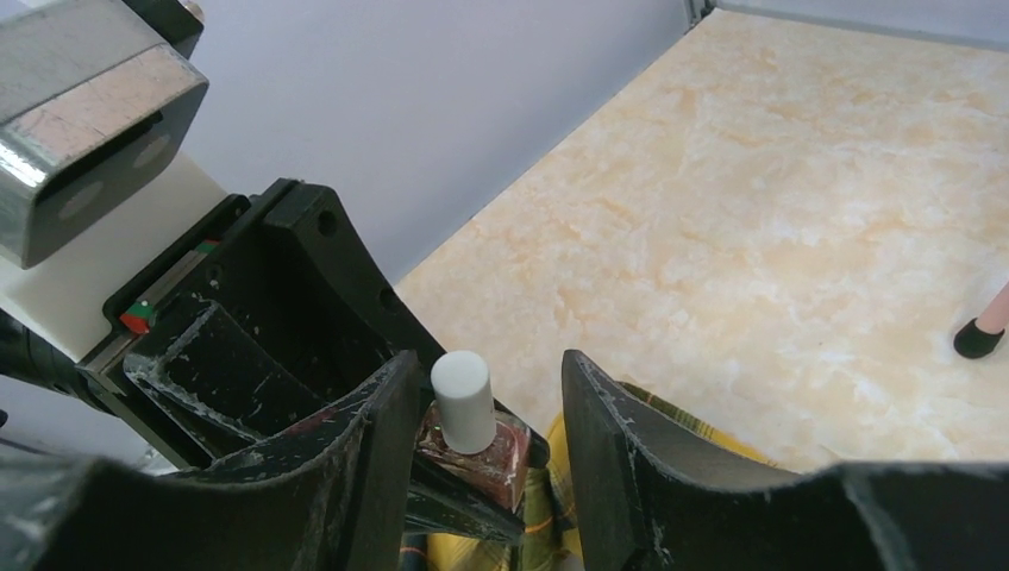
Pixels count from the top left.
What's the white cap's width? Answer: 0.015m
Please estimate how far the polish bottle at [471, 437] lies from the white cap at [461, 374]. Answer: 0.023m
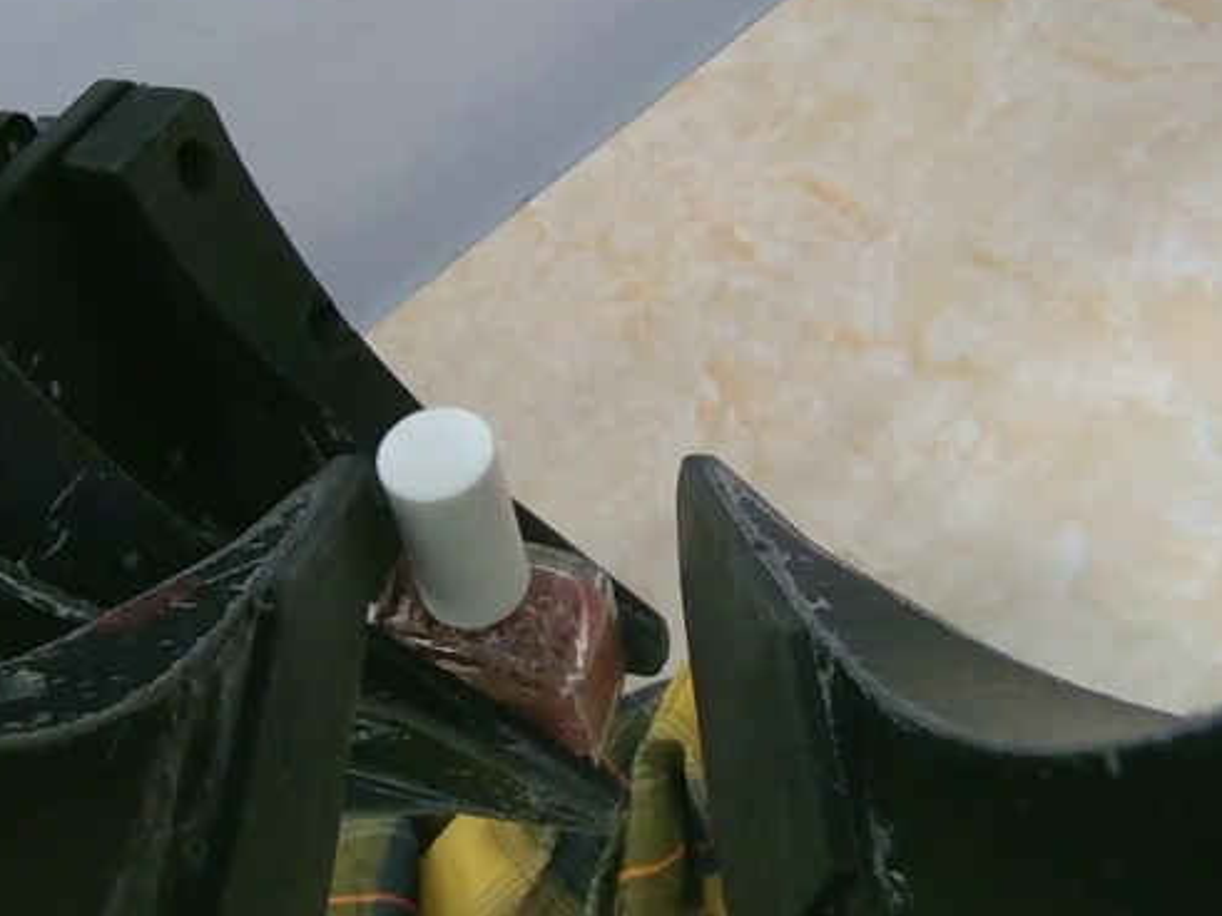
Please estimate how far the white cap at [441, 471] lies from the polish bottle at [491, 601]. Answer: 0.026m
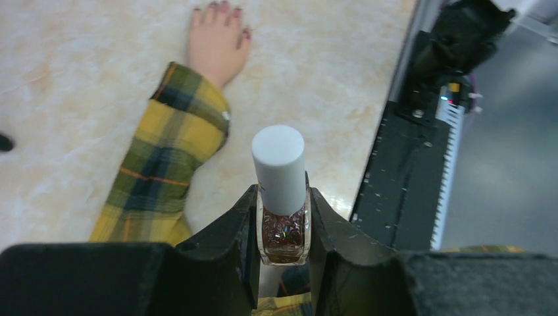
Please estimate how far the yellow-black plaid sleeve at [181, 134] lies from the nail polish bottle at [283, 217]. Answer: 0.249m
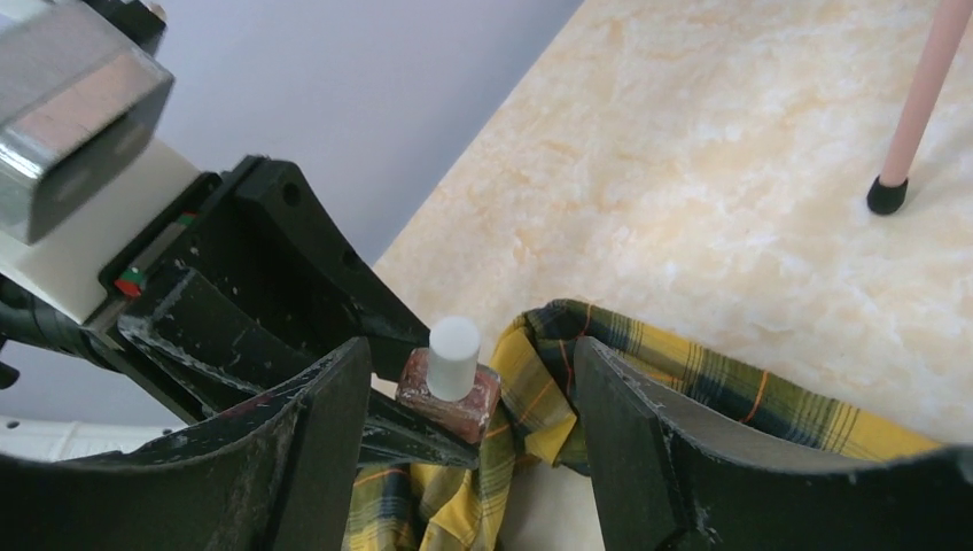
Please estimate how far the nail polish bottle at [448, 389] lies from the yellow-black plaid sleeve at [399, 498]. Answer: 0.237m
